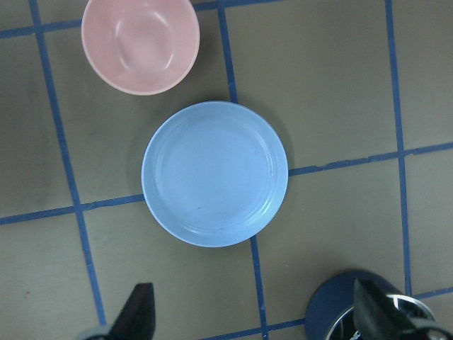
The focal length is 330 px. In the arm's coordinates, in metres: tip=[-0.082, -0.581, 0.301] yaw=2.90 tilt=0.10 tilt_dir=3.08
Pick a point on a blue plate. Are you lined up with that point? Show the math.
Blue plate: at (214, 168)
Spot straight below the gripper: (214, 190)
Offset right in the image ≈ 0.001 m
Offset up in the image ≈ 0.032 m
Image right, in the arm's axes = (cos(yaw), sin(yaw)) = (cos(2.90), sin(2.90)) = (-0.971, 0.239)
Image up, in the arm's axes = (-sin(yaw), cos(yaw)) = (-0.239, -0.971)
Move = offset right * image right + offset up * image up = 0.001 * (-0.971, 0.239) + 0.032 * (-0.239, -0.971) = (-0.009, -0.031) m
Goal = tip + move = (-0.082, -0.581) + (-0.009, -0.031) = (-0.091, -0.612) m
Length of the move = sqrt((-0.009)^2 + (-0.031)^2) = 0.032 m
Lined up (within 0.02 m)? 0.032 >= 0.02, so no
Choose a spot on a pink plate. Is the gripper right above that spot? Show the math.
Pink plate: at (140, 42)
Spot straight below the gripper: (214, 190)
Offset right in the image ≈ -0.092 m
Offset up in the image ≈ 0.202 m
Image right, in the arm's axes = (cos(yaw), sin(yaw)) = (cos(2.90), sin(2.90)) = (-0.971, 0.239)
Image up, in the arm's axes = (-sin(yaw), cos(yaw)) = (-0.239, -0.971)
Move = offset right * image right + offset up * image up = -0.092 * (-0.971, 0.239) + 0.202 * (-0.239, -0.971) = (0.041, -0.218) m
Goal = tip + move = (-0.082, -0.581) + (0.041, -0.218) = (-0.041, -0.799) m
Length of the move = sqrt(0.041^2 + (-0.218)^2) = 0.222 m
Lined up (within 0.02 m)? 0.222 >= 0.02, so no
